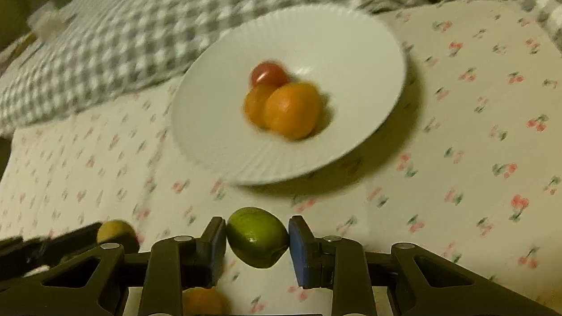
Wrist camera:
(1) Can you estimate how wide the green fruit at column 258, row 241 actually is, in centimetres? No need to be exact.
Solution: 3 cm
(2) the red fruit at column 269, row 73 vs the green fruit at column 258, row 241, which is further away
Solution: The red fruit
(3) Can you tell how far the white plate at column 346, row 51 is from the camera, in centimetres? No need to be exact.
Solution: 29 cm
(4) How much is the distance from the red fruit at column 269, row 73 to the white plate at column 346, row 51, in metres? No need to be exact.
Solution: 0.07 m
